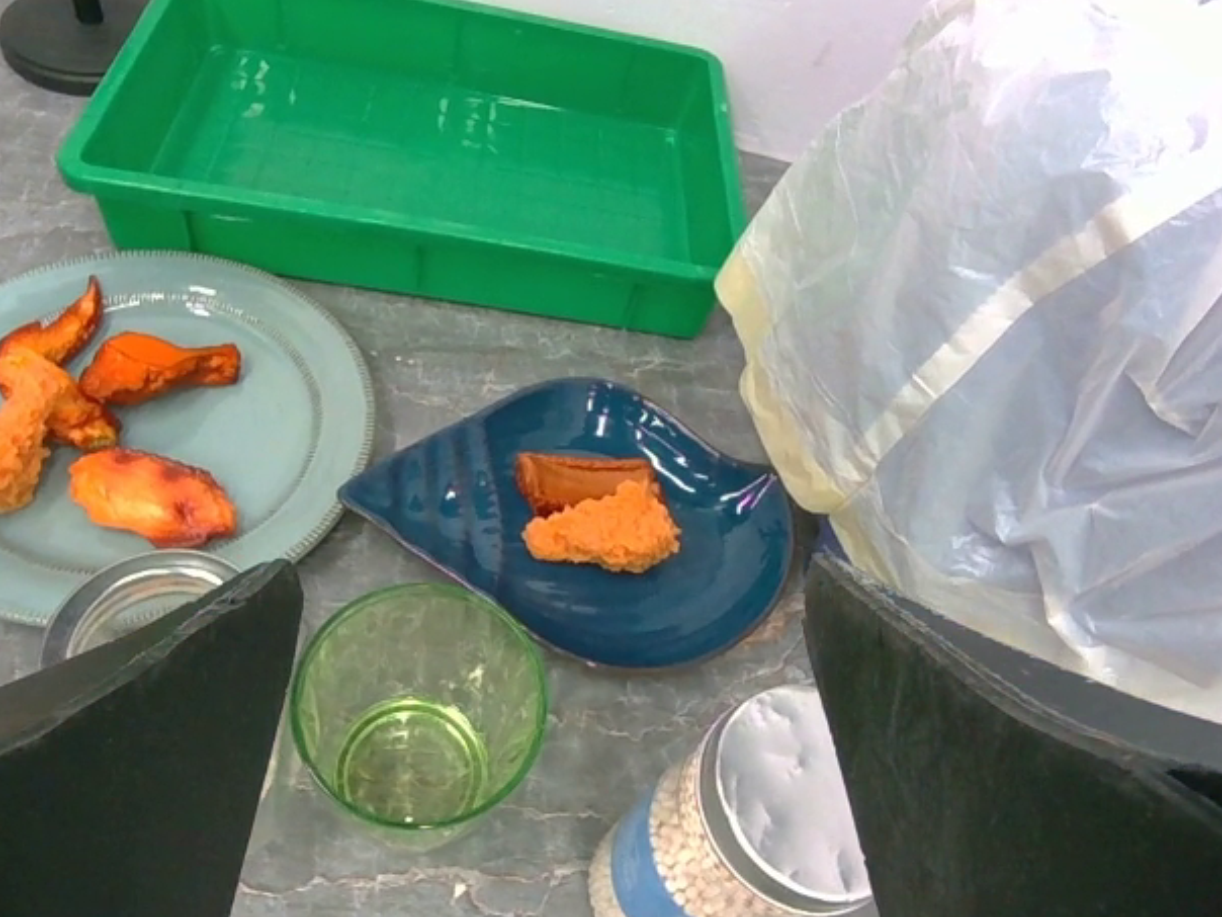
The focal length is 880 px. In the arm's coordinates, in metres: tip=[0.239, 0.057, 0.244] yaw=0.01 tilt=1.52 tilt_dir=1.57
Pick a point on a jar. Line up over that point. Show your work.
Jar: at (729, 859)
Spot straight below the gripper: (466, 814)
Gap right in the picture ≈ 0.065 m
Gap up in the picture ≈ -0.022 m
Picture right, in the arm's axes = (cos(yaw), sin(yaw)) = (cos(0.01), sin(0.01)) = (1.000, 0.010)
Picture up, in the arm's axes = (-sin(yaw), cos(yaw)) = (-0.010, 1.000)
Move = gap right × picture right + gap up × picture up = 0.065 × (1.000, 0.010) + (-0.022) × (-0.010, 1.000) = (0.065, -0.021) m
Goal = tip + move = (0.239, 0.057) + (0.065, -0.021) = (0.304, 0.036) m
Length of the move = √(0.065² + (-0.021)²) = 0.068 m
Lined up to begin with (within 0.02 m)? 0.068 ≥ 0.02, so no
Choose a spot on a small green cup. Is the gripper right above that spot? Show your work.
Small green cup: at (419, 687)
Spot straight below the gripper: (466, 814)
Gap right in the picture ≈ -0.016 m
Gap up in the picture ≈ 0.069 m
Picture right, in the arm's axes = (cos(yaw), sin(yaw)) = (cos(0.01), sin(0.01)) = (1.000, 0.010)
Picture up, in the arm's axes = (-sin(yaw), cos(yaw)) = (-0.010, 1.000)
Move = gap right × picture right + gap up × picture up = -0.016 × (1.000, 0.010) + 0.069 × (-0.010, 1.000) = (-0.017, 0.069) m
Goal = tip + move = (0.239, 0.057) + (-0.017, 0.069) = (0.222, 0.126) m
Length of the move = √((-0.017)² + 0.069²) = 0.071 m
Lined up (within 0.02 m)? 0.071 ≥ 0.02, so no
